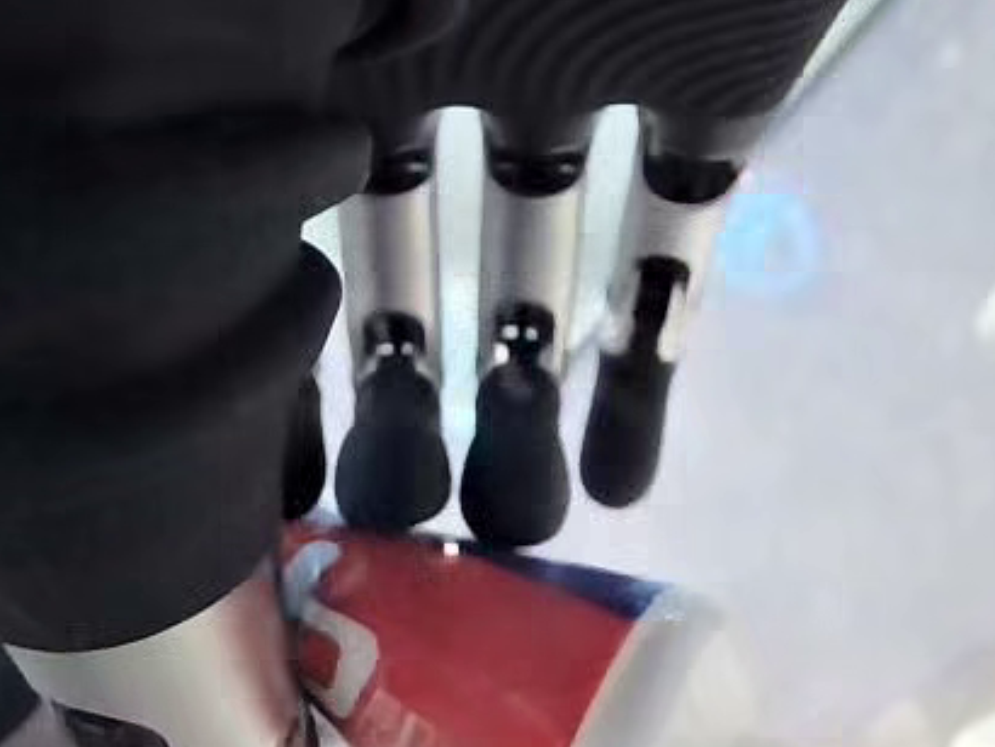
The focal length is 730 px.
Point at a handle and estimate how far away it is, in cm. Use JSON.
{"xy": [394, 466], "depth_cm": 12.5}
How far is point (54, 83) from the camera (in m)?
0.04
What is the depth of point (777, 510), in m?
0.47
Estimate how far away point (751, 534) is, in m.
0.48
